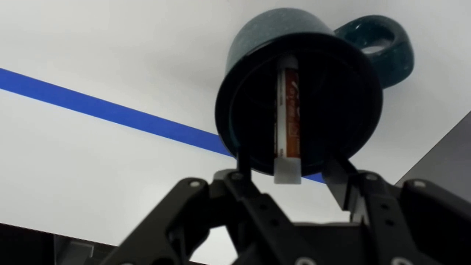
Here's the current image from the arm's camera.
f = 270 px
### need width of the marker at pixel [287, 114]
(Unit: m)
Maybe 0.016 metres.

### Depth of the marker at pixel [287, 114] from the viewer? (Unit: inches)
The depth is 7.4 inches.

